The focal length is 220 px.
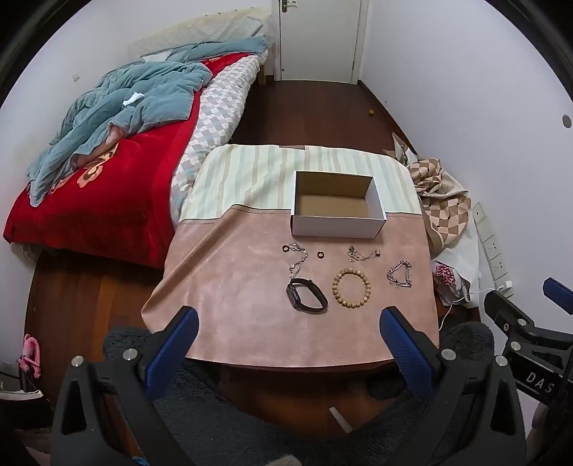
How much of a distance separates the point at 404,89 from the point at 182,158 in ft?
5.063

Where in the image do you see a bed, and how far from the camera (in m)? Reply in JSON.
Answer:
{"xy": [107, 186], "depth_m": 0.462}

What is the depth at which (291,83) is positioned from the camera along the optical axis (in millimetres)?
1870

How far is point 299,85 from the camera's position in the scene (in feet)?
6.057

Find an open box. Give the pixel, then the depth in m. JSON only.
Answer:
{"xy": [337, 226], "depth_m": 0.409}

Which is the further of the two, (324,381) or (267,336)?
(324,381)

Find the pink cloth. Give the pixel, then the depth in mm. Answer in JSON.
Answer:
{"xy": [233, 305], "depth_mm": 373}

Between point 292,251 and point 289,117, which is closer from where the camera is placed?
point 292,251

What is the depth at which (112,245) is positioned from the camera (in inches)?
22.84

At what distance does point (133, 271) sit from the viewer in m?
0.857

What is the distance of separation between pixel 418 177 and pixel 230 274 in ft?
2.703

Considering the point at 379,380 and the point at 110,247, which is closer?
the point at 379,380

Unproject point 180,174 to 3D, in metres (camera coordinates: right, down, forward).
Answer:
(-0.277, -0.177, 0.496)

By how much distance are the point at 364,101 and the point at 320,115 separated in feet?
2.020

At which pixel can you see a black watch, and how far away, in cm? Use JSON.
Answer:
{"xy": [307, 296], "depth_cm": 38.4}

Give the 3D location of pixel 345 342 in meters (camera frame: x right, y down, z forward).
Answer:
(0.098, 0.170, 0.341)

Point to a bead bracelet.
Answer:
[352, 289]

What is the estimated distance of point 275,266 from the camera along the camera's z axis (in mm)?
411

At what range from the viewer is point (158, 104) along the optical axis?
1.895 feet

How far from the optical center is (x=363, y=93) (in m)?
1.808

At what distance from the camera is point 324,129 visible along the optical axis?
4.606ft

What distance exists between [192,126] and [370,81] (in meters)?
1.955

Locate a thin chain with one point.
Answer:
[297, 265]
